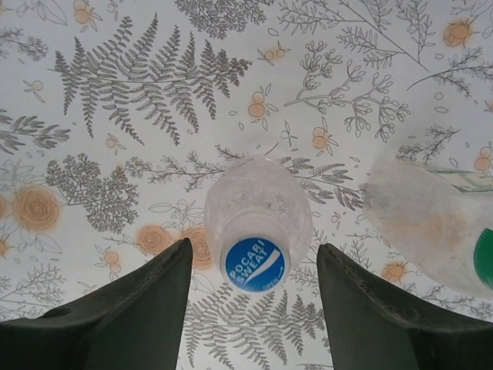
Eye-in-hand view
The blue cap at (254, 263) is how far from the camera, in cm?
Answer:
I'd say 14.4 cm.
